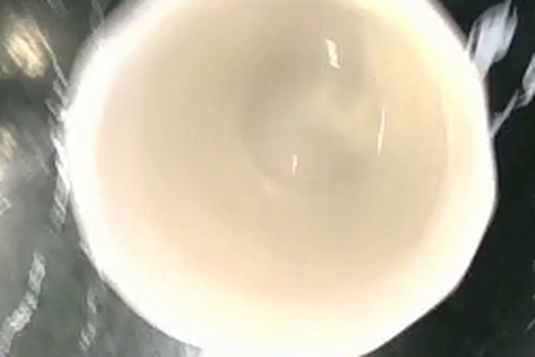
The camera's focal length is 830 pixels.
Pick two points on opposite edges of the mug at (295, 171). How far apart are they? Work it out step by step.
Actual size ≈ 8.4 cm
Endpoints: (156, 327), (440, 11)
Size in pixels = √((440 − 156)² + (327 − 11)²) = 425 px
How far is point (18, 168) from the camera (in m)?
0.289
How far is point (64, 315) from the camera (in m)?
0.302
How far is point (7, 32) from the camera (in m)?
0.276
